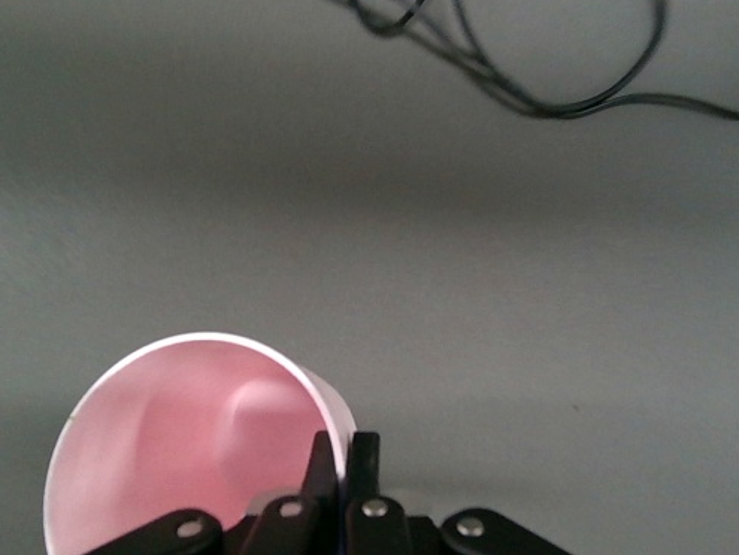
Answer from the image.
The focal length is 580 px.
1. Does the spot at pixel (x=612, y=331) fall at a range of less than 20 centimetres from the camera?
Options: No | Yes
No
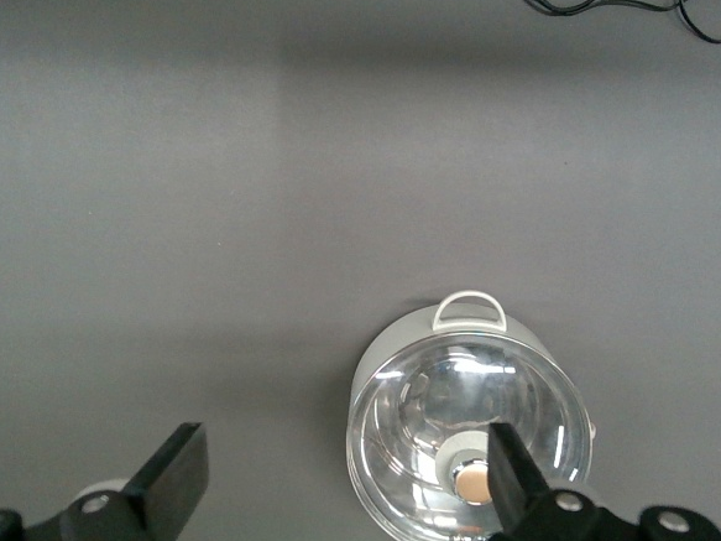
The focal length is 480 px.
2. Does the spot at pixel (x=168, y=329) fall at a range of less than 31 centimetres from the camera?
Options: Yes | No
No
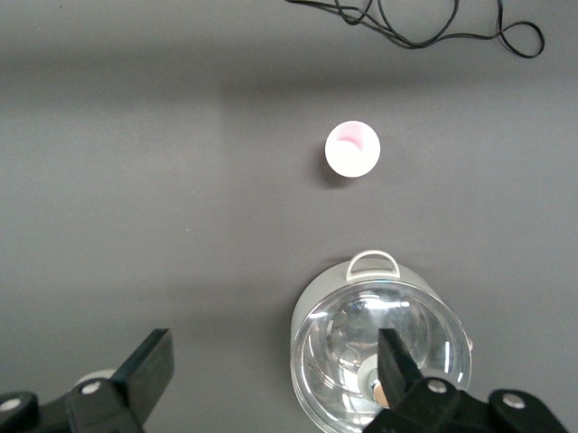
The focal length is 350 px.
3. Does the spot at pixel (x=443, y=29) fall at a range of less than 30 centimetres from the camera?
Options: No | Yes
No
